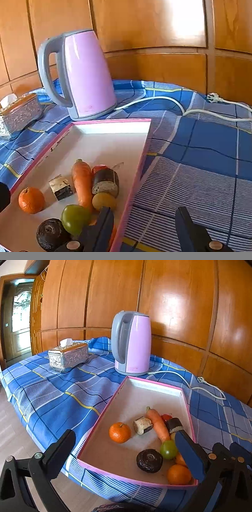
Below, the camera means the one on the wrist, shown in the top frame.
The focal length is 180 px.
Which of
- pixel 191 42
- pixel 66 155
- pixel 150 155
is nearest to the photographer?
pixel 150 155

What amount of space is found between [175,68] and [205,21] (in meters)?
0.186

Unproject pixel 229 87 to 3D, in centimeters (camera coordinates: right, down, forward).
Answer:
(30.5, -13.2, 46.9)

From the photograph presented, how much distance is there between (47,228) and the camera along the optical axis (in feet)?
0.540

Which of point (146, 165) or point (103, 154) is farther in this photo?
point (103, 154)

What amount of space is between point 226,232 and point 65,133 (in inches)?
13.93

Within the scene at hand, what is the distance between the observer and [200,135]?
1.089 feet

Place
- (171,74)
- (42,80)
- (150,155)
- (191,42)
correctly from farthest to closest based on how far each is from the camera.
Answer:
(171,74) > (191,42) > (42,80) > (150,155)

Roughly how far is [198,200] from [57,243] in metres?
0.180

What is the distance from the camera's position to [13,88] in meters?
1.000

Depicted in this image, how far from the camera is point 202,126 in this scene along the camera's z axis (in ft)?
1.165

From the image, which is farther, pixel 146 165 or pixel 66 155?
pixel 66 155

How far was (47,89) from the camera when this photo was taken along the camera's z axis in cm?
39.4

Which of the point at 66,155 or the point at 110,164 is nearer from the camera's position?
the point at 110,164

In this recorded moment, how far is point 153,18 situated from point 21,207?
0.577m

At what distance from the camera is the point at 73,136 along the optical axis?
0.395 m

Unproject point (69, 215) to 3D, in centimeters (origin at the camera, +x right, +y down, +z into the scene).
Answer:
(-6.2, 9.1, 16.5)

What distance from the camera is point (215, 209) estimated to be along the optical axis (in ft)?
0.602

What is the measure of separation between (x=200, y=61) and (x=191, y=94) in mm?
112

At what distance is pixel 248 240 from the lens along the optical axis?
5.16 inches

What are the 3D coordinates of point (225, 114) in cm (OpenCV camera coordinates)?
(24.2, -3.7, 38.8)

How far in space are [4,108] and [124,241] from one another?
56.9cm

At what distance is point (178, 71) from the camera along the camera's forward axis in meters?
0.531
